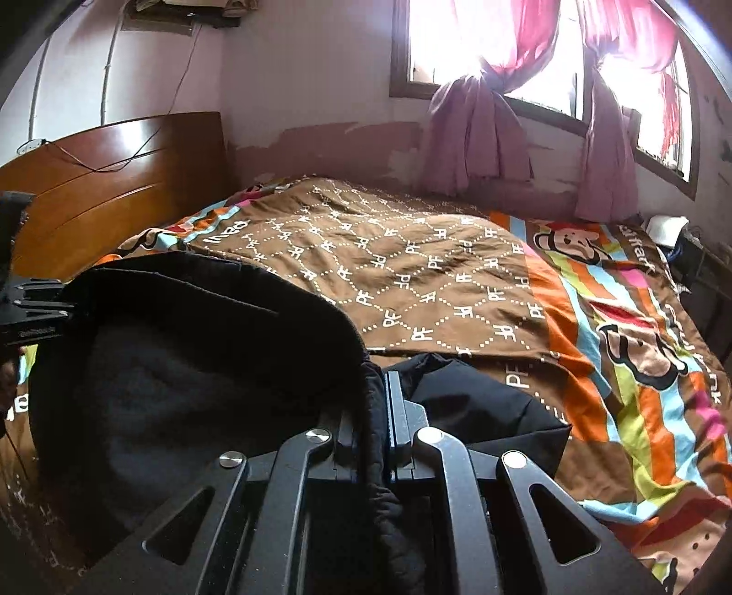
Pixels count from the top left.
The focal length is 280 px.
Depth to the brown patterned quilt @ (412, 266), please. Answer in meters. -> 0.505 meters
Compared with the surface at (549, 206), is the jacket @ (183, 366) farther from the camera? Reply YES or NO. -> NO
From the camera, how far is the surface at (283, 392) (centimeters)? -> 16.6 centimeters
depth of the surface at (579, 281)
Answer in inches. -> 24.6 inches
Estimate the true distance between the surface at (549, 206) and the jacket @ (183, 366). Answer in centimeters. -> 134.9 centimeters
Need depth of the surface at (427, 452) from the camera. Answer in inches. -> 2.8 inches
